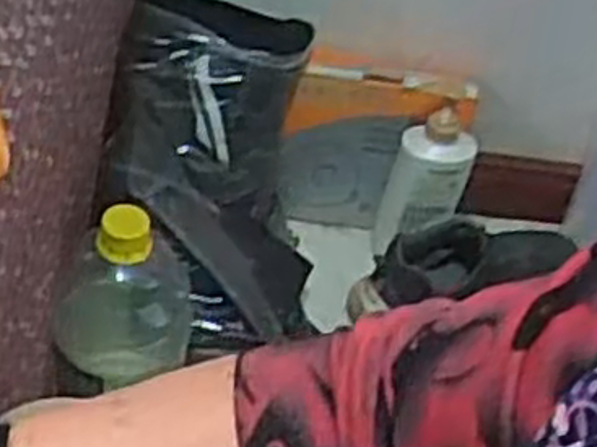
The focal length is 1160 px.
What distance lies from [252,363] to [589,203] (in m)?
0.91

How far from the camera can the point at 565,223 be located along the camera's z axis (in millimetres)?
1360

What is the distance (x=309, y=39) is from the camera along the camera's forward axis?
4.009 ft

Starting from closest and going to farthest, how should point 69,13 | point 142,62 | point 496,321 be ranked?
point 496,321 → point 69,13 → point 142,62

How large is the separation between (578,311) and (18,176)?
458mm

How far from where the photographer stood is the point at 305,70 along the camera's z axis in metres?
1.24

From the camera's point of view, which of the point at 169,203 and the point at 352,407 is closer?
the point at 352,407

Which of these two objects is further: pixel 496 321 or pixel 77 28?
pixel 77 28

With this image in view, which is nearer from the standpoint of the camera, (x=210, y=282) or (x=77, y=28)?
(x=77, y=28)

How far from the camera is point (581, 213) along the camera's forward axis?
4.341ft

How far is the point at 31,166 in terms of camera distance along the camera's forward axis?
2.445 ft

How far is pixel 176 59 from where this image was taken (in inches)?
46.65

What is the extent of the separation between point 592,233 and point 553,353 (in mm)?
1005

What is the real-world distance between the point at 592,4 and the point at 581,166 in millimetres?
230

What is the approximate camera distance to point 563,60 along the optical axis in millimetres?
1243

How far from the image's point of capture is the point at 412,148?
4.094 feet

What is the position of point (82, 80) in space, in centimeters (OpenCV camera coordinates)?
(-16.3, -10.8, 87.0)

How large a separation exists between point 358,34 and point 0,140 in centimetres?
63.5

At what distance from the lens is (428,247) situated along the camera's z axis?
50.61 inches

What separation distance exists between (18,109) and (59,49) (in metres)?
0.08

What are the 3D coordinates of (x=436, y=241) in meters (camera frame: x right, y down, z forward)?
(0.150, 0.020, 1.286)

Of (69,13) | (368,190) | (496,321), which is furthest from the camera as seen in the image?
(368,190)

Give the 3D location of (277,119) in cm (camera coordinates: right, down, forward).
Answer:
(-2.3, -11.1, 124.2)
